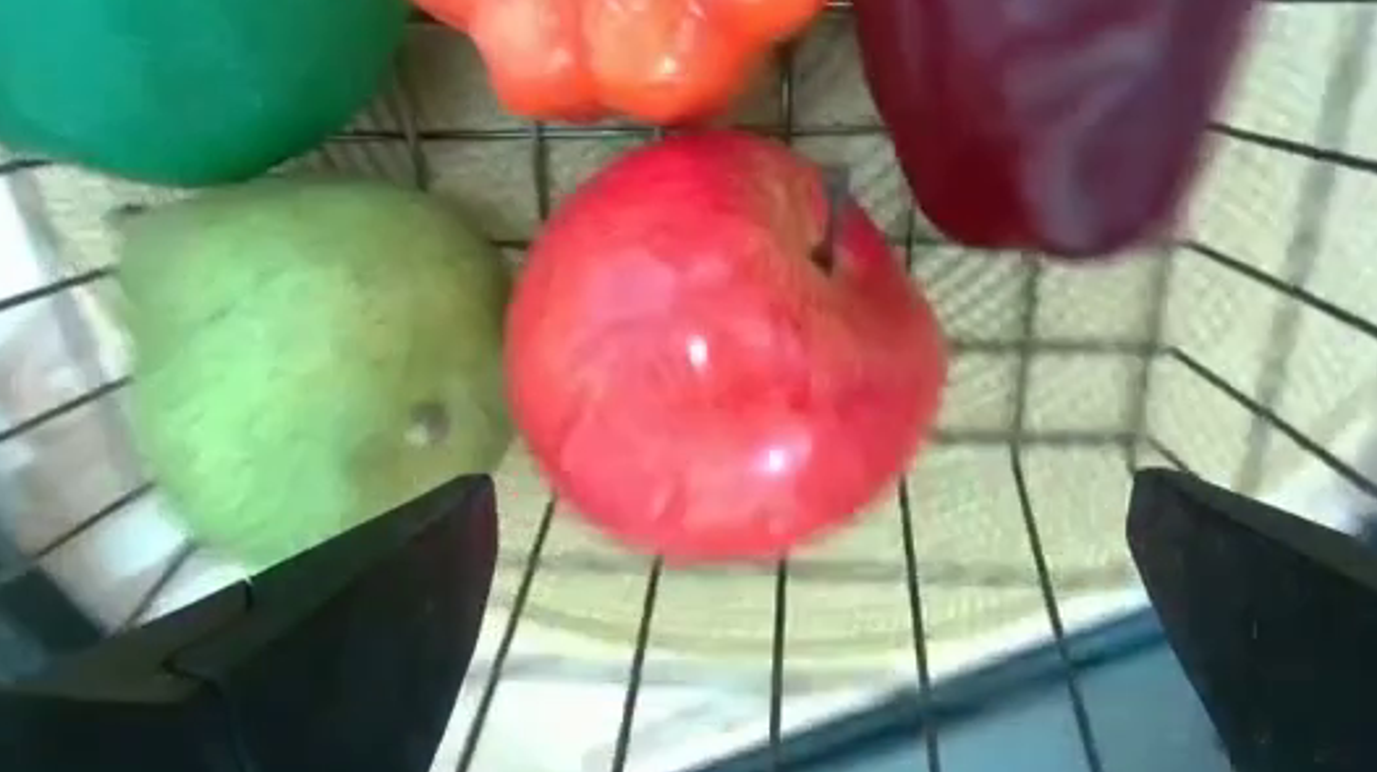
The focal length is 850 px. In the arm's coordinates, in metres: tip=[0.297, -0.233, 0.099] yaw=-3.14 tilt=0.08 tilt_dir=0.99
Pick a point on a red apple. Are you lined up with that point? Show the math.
Red apple: at (726, 344)
Where the gripper would land: (808, 434)
Offset right in the image: about -0.013 m
Offset up in the image: about 0.012 m
Image right, in the arm's axes = (cos(yaw), sin(yaw)) = (cos(-3.14), sin(-3.14)) = (-1.000, -0.002)
Image up, in the arm's axes = (-sin(yaw), cos(yaw)) = (0.002, -1.000)
Move = offset right * image right + offset up * image up = -0.013 * (-1.000, -0.002) + 0.012 * (0.002, -1.000) = (0.013, -0.012) m
Goal = tip + move = (0.297, -0.233) + (0.013, -0.012) = (0.310, -0.245) m
Length of the move = sqrt(0.013^2 + (-0.012)^2) = 0.018 m
Lined up (within 0.02 m)? 0.018 < 0.02, so yes
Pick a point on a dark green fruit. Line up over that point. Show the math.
Dark green fruit: at (153, 17)
Where the gripper would land: (808, 434)
Offset right in the image: about -0.103 m
Offset up in the image: about 0.058 m
Image right, in the arm's axes = (cos(yaw), sin(yaw)) = (cos(-3.14), sin(-3.14)) = (-1.000, -0.002)
Image up, in the arm's axes = (-sin(yaw), cos(yaw)) = (0.002, -1.000)
Move = offset right * image right + offset up * image up = -0.103 * (-1.000, -0.002) + 0.058 * (0.002, -1.000) = (0.103, -0.058) m
Goal = tip + move = (0.297, -0.233) + (0.103, -0.058) = (0.400, -0.291) m
Length of the move = sqrt(0.103^2 + (-0.058)^2) = 0.118 m
Lined up before moving (within 0.02 m)? 0.118 >= 0.02, so no
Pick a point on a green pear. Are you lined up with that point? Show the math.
Green pear: at (310, 370)
Where the gripper would land: (808, 434)
Offset right in the image: about -0.088 m
Offset up in the image: about 0.000 m
Image right, in the arm's axes = (cos(yaw), sin(yaw)) = (cos(-3.14), sin(-3.14)) = (-1.000, -0.002)
Image up, in the arm's axes = (-sin(yaw), cos(yaw)) = (0.002, -1.000)
Move = offset right * image right + offset up * image up = -0.088 * (-1.000, -0.002) + 0.000 * (0.002, -1.000) = (0.088, 0.000) m
Goal = tip + move = (0.297, -0.233) + (0.088, 0.000) = (0.385, -0.233) m
Length of the move = sqrt(0.088^2 + 0.000^2) = 0.088 m
Lined up (within 0.02 m)? 0.088 >= 0.02, so no
